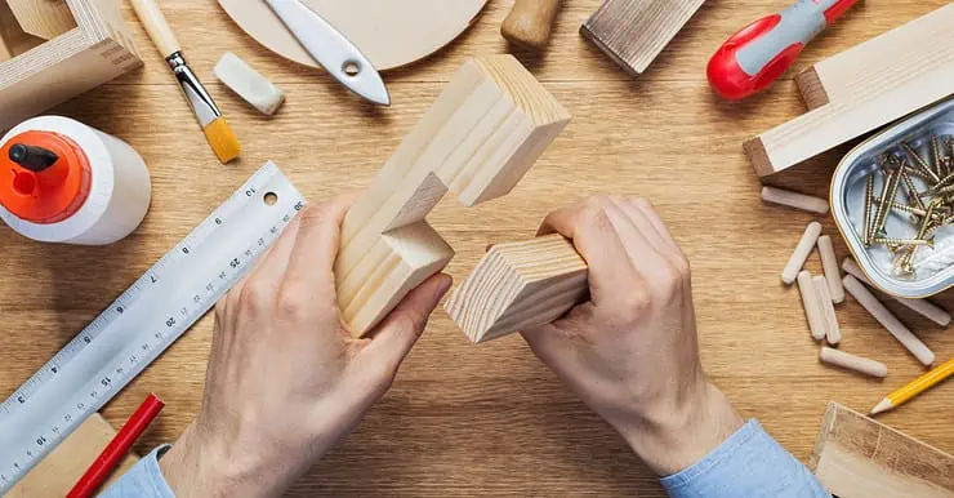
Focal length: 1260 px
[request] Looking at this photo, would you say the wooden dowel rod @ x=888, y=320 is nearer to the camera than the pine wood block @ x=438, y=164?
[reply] No.
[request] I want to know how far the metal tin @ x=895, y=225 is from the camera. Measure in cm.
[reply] About 73.0 centimeters.
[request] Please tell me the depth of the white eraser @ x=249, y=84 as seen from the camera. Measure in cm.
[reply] About 72.1 centimeters.
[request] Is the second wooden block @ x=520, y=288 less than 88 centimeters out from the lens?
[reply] Yes.
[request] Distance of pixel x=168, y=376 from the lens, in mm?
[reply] About 725 millimeters.
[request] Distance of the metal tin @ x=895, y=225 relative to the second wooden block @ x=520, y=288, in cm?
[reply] About 28.7 centimeters.
